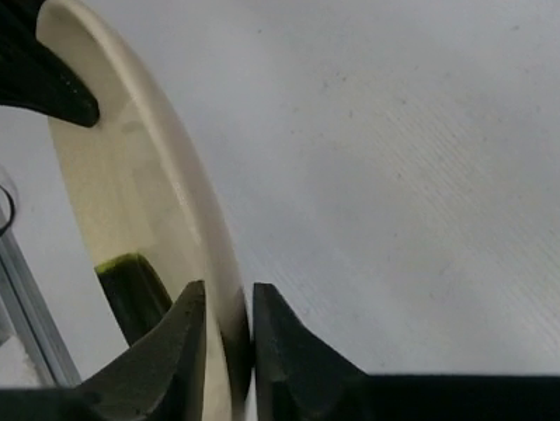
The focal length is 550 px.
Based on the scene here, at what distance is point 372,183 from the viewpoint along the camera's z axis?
418 mm

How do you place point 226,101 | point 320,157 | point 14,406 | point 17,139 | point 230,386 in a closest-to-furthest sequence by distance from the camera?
point 14,406 → point 230,386 → point 320,157 → point 226,101 → point 17,139

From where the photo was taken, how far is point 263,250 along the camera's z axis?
1.446ft

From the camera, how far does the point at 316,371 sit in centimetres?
8.6

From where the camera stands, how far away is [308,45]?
458mm

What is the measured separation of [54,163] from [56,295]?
0.134 metres

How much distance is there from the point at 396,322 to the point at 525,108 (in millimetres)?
170

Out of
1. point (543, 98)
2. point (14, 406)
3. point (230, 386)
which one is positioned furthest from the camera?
point (543, 98)

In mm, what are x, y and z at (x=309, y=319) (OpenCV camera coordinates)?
(21, 81, 417)

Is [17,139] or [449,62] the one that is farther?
[17,139]

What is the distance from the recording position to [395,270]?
1.314ft

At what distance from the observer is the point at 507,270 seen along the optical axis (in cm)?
37.4

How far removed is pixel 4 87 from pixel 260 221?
27.1cm

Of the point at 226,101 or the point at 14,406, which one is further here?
the point at 226,101

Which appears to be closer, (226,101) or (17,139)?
(226,101)

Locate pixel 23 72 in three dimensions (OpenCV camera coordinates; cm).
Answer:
(-8.9, -4.8, 18.4)

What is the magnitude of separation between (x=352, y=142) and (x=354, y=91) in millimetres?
41

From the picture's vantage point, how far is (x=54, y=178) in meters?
0.539

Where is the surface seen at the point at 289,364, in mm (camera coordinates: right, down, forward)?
(1, 25, 89)

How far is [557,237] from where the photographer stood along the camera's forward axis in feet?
1.202

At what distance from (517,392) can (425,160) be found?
15.12 inches

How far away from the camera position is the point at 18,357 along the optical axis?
0.506 metres

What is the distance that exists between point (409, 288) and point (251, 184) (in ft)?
0.489
